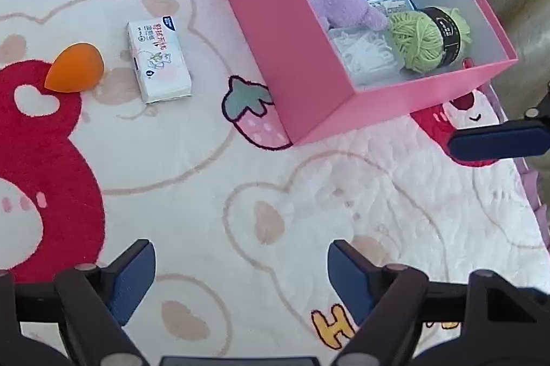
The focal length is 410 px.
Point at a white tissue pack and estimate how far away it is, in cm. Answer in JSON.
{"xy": [158, 60], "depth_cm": 34.5}
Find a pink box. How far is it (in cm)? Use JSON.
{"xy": [304, 59], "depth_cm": 31.8}
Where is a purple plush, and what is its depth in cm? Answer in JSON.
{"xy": [337, 2], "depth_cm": 39.9}
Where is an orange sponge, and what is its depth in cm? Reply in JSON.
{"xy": [75, 68], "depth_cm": 30.8}
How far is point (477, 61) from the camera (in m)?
0.44
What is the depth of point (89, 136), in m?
0.32
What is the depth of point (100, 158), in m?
0.32
